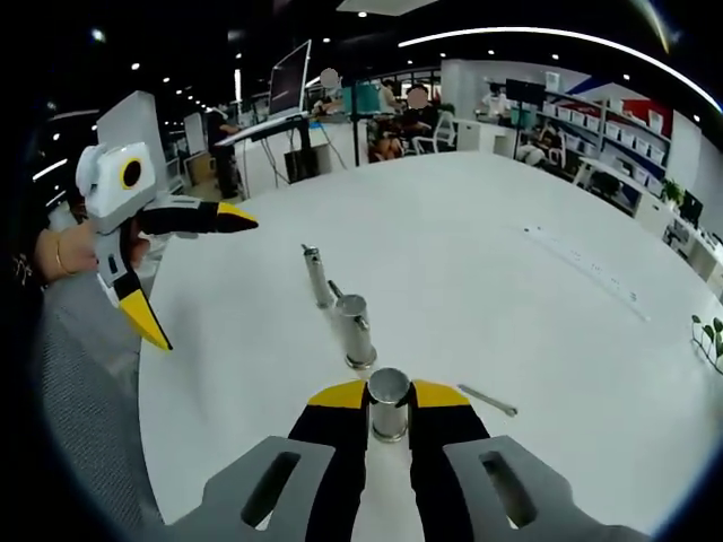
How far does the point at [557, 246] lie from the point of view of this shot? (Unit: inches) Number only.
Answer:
11.9
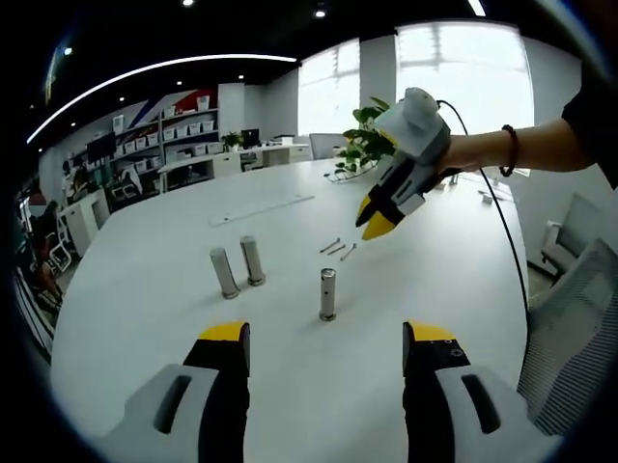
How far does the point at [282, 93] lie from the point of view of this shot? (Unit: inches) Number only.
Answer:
164.1
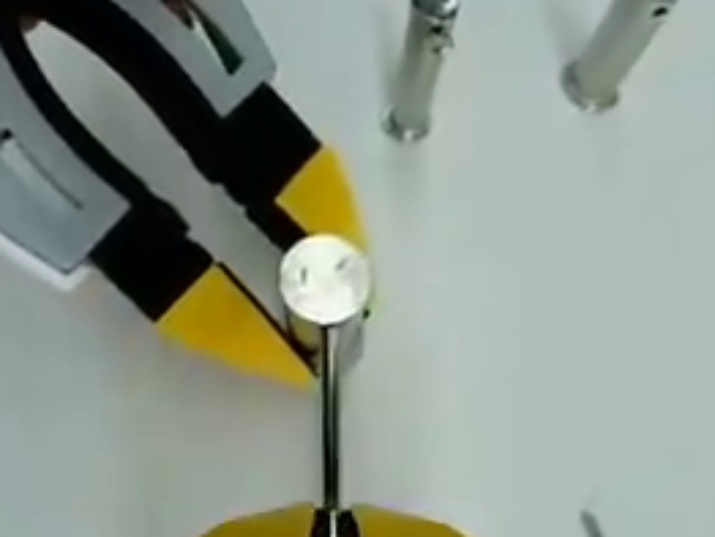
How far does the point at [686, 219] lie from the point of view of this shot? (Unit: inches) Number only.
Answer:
7.9
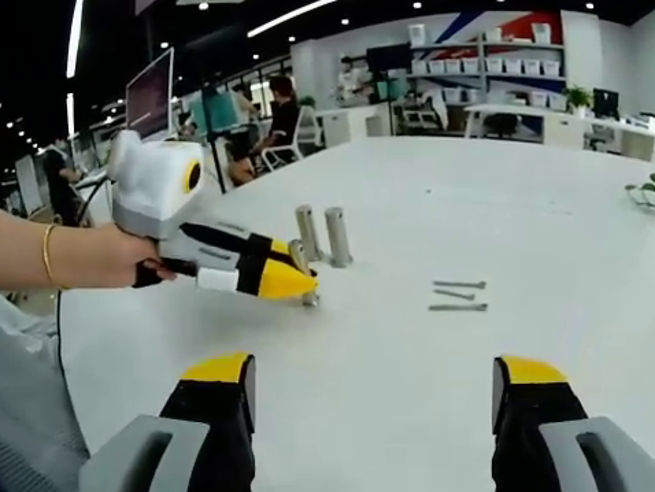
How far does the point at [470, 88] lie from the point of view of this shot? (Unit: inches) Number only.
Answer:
160.7
